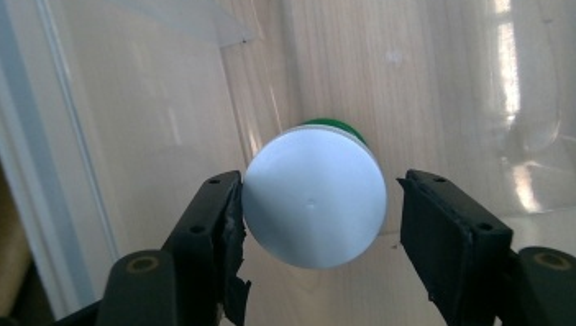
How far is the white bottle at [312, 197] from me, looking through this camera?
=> 3.4in.
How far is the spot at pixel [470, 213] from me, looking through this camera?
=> 2.9in.
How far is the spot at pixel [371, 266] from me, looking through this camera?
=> 6.2in.
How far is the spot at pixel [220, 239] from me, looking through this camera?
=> 3.0in.
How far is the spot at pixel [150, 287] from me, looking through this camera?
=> 2.4in.
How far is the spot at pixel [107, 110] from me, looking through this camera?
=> 6.3in.
